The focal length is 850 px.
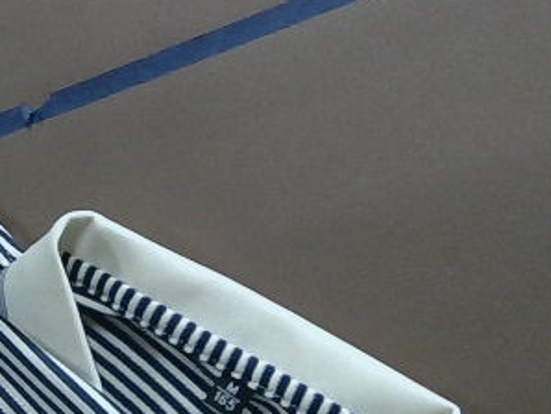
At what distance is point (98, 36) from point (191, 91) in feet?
0.15

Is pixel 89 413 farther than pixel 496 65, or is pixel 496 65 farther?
pixel 496 65

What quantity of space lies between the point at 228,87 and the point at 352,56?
0.159ft

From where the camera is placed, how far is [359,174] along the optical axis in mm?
323

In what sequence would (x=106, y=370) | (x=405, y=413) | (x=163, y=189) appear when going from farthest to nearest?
(x=163, y=189) → (x=106, y=370) → (x=405, y=413)

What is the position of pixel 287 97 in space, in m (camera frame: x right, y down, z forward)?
(0.004, -0.042, 0.333)

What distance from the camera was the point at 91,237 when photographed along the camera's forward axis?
0.32 m

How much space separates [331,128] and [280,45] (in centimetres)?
3.9

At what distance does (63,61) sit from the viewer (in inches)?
13.77

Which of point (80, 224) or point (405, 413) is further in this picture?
point (80, 224)

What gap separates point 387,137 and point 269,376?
3.89 inches

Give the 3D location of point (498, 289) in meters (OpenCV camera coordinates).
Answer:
(0.078, 0.029, 0.308)

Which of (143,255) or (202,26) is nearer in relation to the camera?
(143,255)

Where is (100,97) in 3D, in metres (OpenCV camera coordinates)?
(-0.071, -0.045, 0.345)

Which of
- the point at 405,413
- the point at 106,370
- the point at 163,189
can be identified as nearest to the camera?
the point at 405,413

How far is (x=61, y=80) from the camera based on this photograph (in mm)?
349

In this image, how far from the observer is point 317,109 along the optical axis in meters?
0.33

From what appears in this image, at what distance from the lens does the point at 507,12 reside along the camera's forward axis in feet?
1.07

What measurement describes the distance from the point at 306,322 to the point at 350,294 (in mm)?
24

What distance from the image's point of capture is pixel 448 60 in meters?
0.33

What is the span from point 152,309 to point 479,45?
15.3cm

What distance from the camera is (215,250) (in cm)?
32.6

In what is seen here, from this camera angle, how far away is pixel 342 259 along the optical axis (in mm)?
318
